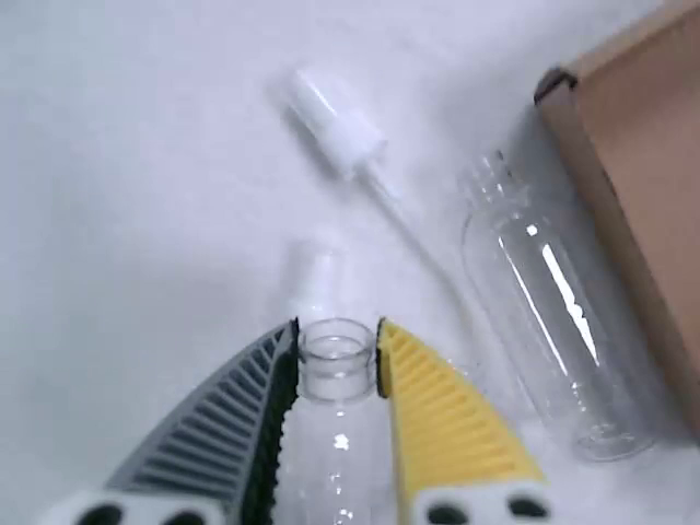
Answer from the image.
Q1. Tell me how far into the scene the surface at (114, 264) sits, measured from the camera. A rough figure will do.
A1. Roughly 23 cm.

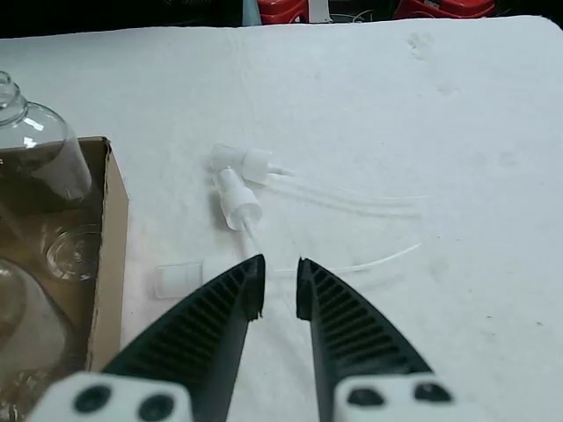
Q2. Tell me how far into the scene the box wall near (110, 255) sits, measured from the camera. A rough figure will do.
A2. Roughly 19 cm.

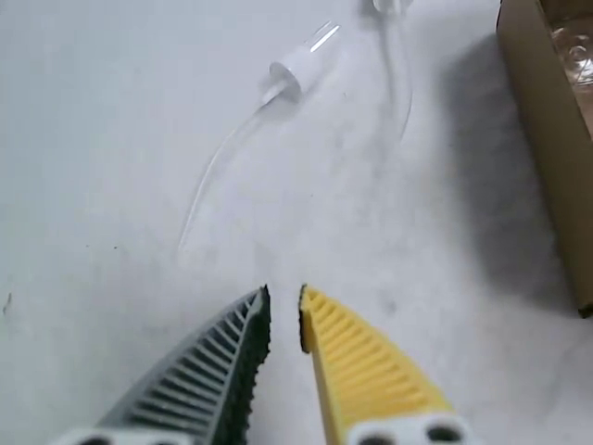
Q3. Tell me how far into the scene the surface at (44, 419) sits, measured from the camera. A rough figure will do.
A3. Roughly 19 cm.

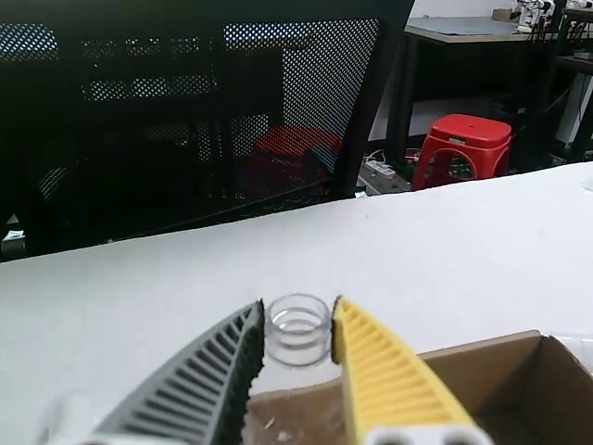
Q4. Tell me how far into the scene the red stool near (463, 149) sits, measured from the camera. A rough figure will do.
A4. Roughly 153 cm.

